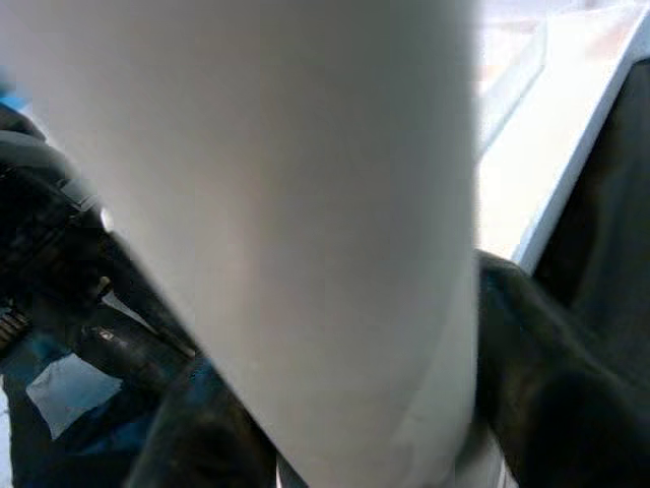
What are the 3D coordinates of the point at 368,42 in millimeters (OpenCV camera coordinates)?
(5, -25, 51)

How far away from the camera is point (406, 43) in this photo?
0.172 ft

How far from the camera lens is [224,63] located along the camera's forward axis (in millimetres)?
51

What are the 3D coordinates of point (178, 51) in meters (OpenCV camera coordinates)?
(-0.018, -0.023, 0.050)

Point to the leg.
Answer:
[306,225]

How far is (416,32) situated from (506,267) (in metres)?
0.041

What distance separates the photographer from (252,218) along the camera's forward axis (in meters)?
0.061

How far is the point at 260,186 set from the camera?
0.194ft

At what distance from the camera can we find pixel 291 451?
0.207 ft

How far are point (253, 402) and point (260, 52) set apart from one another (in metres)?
0.050

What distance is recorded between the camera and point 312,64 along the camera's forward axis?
0.169 ft

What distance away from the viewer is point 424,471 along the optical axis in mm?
62

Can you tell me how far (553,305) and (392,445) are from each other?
3.3cm

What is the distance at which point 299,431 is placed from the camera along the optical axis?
61 millimetres
